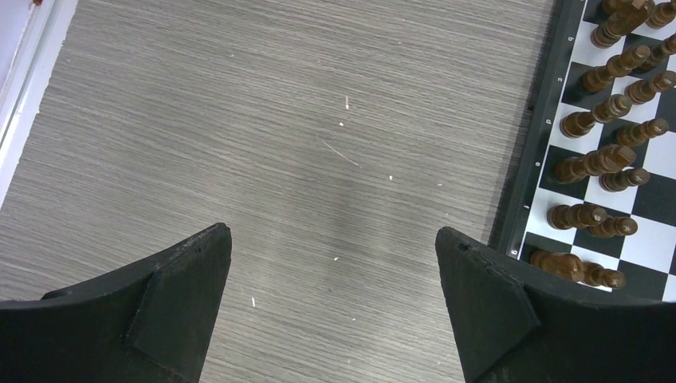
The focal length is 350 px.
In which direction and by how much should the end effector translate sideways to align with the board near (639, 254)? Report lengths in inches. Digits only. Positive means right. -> +8.0
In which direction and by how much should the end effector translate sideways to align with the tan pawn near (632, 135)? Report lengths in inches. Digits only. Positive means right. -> +7.8
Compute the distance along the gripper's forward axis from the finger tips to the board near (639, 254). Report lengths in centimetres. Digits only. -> 3.2
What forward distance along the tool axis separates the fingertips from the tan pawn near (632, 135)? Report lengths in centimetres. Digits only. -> 9.2
